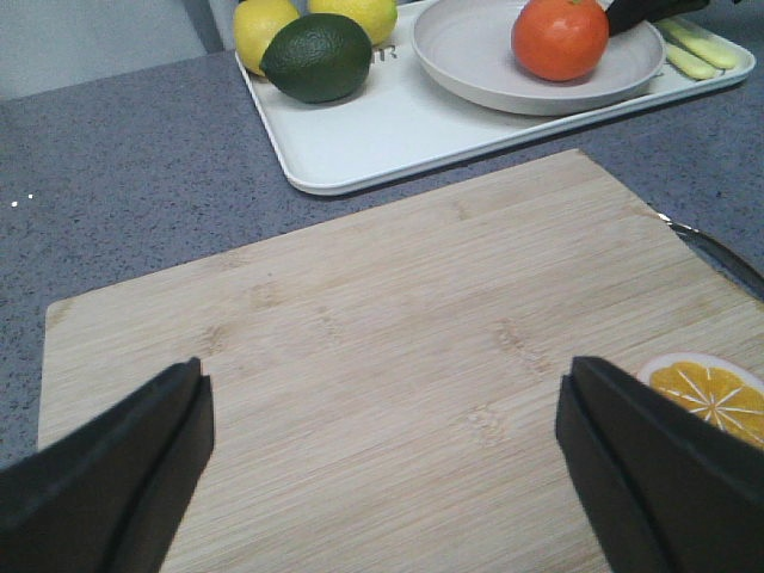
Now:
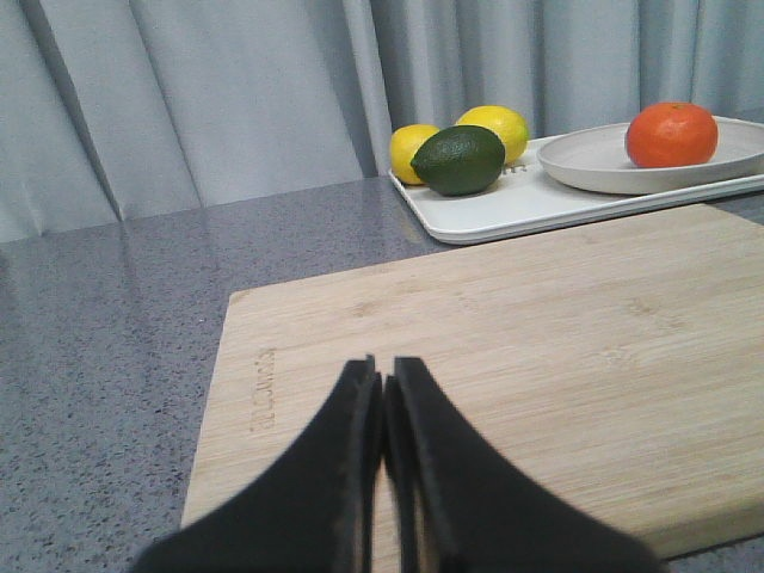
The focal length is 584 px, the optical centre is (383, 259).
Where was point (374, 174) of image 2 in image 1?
[218, 48]
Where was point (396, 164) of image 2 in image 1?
[243, 54]
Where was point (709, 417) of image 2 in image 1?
[567, 522]
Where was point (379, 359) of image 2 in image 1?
[232, 436]
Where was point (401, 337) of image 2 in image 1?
[259, 392]
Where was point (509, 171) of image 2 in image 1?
[377, 56]
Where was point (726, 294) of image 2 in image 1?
[592, 314]
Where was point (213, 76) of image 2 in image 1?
out of view
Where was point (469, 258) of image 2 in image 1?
[333, 241]
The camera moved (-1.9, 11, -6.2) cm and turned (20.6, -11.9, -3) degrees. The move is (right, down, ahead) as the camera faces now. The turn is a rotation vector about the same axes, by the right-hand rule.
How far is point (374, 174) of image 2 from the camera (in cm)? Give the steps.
Same point in image 1: (218, 48)
Lens distortion: small
Corrected for the turn = (218, 48) rotated by (-20.6, 11.9, 3) degrees = (355, 266)
Disparity in y = 266 - 174 = 92 px
Pixels from centre = 266 - 259 = 7 px
Depth = (focal length × move down - pixels from centre × move ahead) / disparity = (584 × 11 - 7 × (-6.2)) / 92 = (6424 - (-43.4)) / 92 = 6467.4 / 92 = 70.3 cm
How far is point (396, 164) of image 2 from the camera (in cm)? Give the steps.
Same point in image 1: (243, 54)
Lens distortion: small
Corrected for the turn = (243, 54) rotated by (-20.6, 11.9, 3) degrees = (377, 271)
Disparity in y = 271 - 164 = 107 px
Pixels from centre = 271 - 259 = 12 px
Depth = (focal length × move down - pixels from centre × move ahead) / disparity = (584 × 11 - 12 × (-6.2)) / 107 = (6424 - (-74.4)) / 107 = 6498.4 / 107 = 60.7 cm
